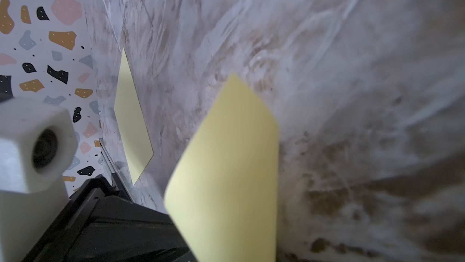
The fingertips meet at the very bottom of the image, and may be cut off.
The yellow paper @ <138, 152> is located 226 mm from the end effector's fingertips.
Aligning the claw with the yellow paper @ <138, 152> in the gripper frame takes 140 mm left and 26 mm down.
